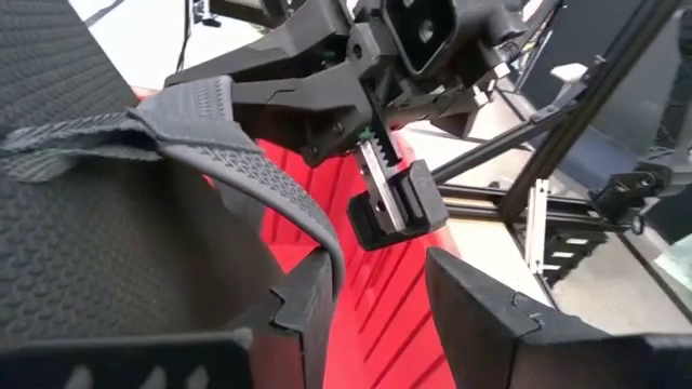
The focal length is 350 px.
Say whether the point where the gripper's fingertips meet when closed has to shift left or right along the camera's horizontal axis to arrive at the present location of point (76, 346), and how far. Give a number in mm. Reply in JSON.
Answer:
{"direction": "left", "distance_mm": 38}

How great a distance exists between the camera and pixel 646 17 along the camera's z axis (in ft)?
1.306

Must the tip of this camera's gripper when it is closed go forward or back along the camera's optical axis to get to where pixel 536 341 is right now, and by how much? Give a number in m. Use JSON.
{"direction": "back", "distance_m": 0.055}

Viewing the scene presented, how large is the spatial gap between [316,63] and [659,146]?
72.5 centimetres

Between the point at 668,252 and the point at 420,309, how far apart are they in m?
2.593

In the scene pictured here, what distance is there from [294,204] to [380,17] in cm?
11.1

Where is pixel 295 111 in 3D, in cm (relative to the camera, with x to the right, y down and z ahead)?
(-2.6, -4.2, 16.9)

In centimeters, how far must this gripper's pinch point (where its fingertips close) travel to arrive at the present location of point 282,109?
9.3

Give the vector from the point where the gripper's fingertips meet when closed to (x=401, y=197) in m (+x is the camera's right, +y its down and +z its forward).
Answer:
(0.014, -0.020, 0.051)

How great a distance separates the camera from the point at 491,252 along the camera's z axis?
579 millimetres

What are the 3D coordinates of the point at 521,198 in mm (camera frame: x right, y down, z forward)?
(299, -1, 601)

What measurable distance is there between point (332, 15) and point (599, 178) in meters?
1.737

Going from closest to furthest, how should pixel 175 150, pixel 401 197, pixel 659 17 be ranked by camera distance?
pixel 175 150 → pixel 401 197 → pixel 659 17

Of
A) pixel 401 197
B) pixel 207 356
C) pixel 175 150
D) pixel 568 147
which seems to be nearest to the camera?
pixel 207 356

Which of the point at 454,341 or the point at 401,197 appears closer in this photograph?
the point at 454,341

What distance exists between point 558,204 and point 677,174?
0.631 feet

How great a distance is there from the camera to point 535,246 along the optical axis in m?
0.573

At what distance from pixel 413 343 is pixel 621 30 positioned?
1.479 feet

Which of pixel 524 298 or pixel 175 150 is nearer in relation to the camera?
pixel 524 298

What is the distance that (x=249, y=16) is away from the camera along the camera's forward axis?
886 mm

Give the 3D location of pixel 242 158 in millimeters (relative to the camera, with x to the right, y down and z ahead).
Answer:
(-31, -12, 102)

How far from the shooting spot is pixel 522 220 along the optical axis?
628 mm

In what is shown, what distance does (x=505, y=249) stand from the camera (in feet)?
1.940

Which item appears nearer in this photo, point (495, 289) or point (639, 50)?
point (495, 289)

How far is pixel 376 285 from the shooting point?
37.9 centimetres

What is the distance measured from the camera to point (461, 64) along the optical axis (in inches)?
6.27

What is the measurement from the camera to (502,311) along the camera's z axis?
0.066 metres
